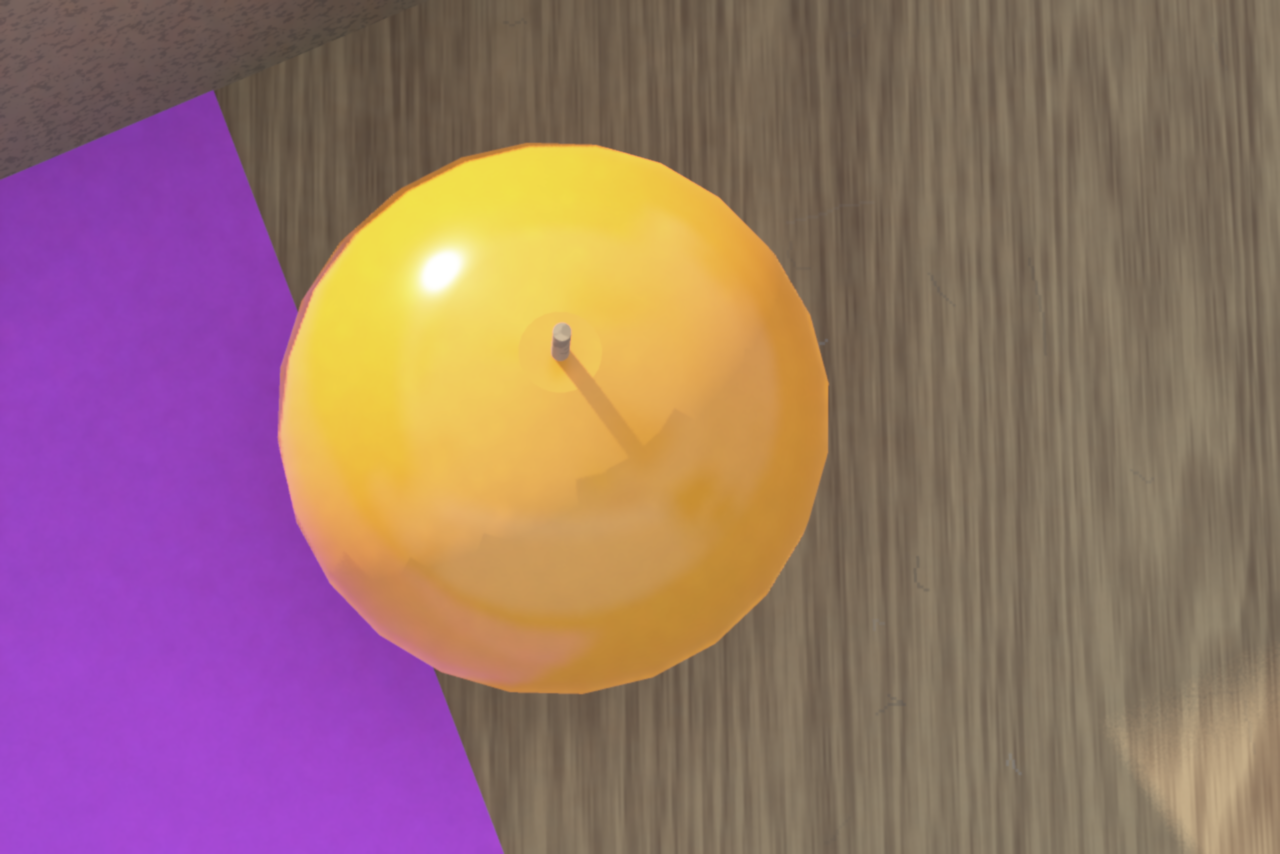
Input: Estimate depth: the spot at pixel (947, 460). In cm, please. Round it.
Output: 63 centimetres
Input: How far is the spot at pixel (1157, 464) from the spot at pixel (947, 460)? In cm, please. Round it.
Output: 3 centimetres
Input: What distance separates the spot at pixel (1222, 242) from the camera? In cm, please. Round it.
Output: 64 centimetres
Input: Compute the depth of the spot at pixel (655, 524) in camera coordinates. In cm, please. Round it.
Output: 56 centimetres
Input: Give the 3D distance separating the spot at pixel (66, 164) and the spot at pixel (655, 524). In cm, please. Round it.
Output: 13 centimetres
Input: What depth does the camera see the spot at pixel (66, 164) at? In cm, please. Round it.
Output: 63 centimetres
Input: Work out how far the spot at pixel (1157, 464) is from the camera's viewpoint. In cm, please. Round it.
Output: 63 centimetres
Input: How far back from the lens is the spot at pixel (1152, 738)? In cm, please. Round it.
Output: 62 centimetres
